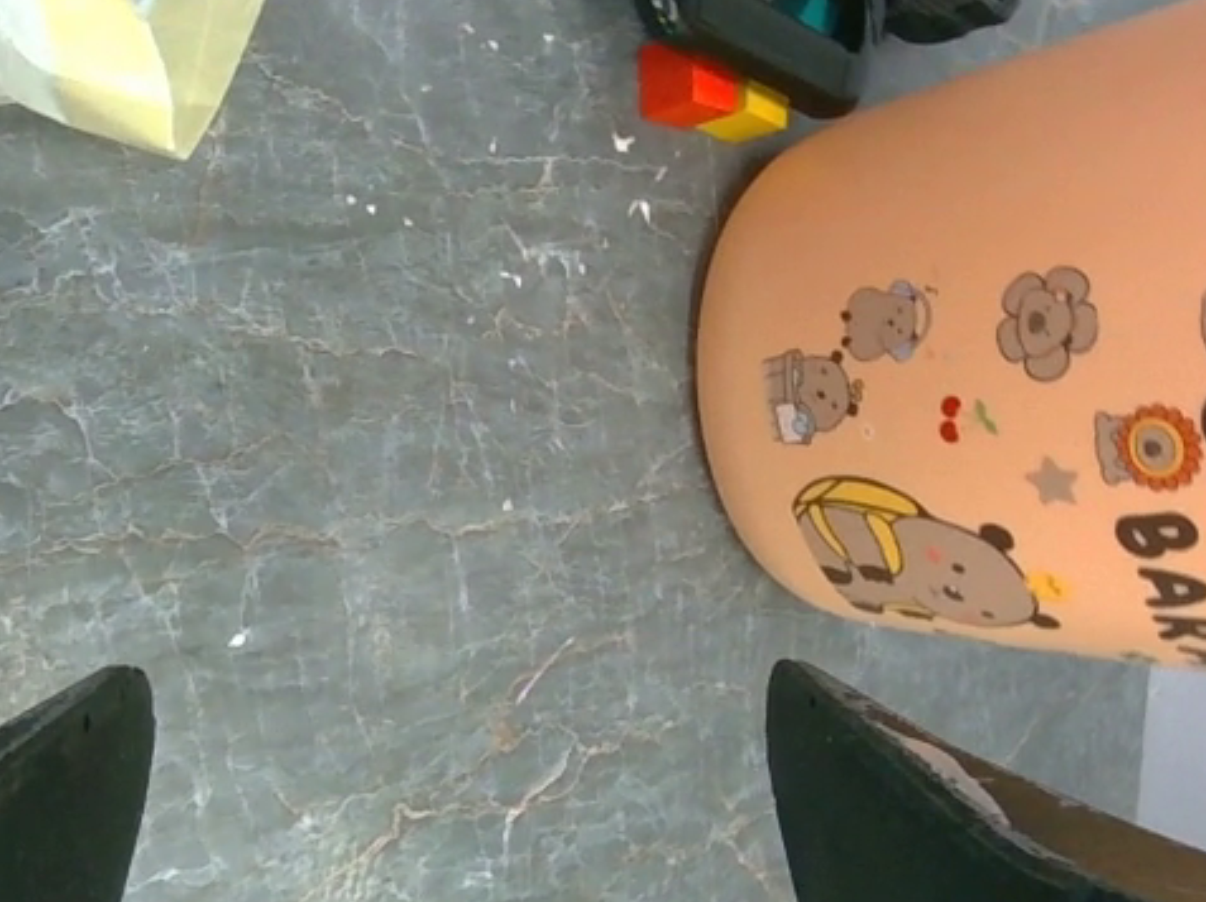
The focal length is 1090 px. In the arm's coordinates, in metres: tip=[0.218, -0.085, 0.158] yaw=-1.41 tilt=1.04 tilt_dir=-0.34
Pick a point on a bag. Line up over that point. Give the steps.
Bag: pixel (74, 31)
Where the gripper would land: (55, 620)
Error right in the picture ≈ -0.011 m
Error up in the picture ≈ 0.123 m
Picture right, in the arm's axes = (cos(yaw), sin(yaw)) = (cos(-1.41), sin(-1.41)) = (0.160, -0.987)
Picture up, in the arm's axes = (-sin(yaw), cos(yaw)) = (0.987, 0.160)
Move = error right × picture right + error up × picture up = -0.011 × (0.160, -0.987) + 0.123 × (0.987, 0.160) = (0.120, 0.031) m
Target = tip + move = (0.218, -0.085) + (0.120, 0.031) = (0.338, -0.054) m
Length of the move = √(0.120² + 0.031²) = 0.124 m
Lined up before moving (within 0.02 m)? 0.124 ≥ 0.02, so no
